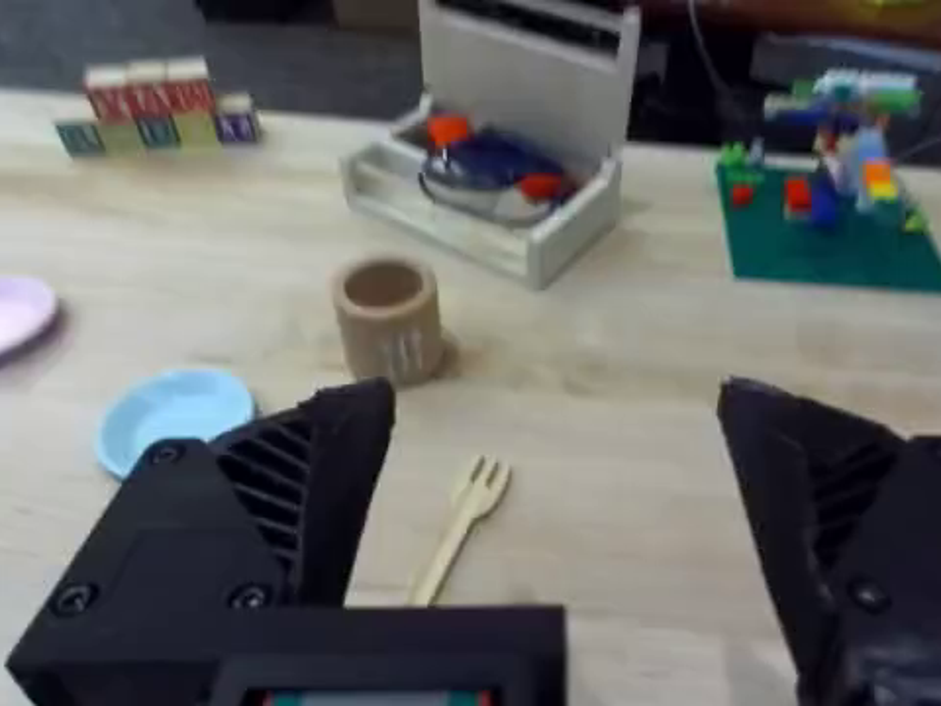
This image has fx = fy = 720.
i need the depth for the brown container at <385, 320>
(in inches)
15.5 in
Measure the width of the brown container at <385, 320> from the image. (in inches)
2.2 in
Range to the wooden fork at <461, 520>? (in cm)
36.3 cm
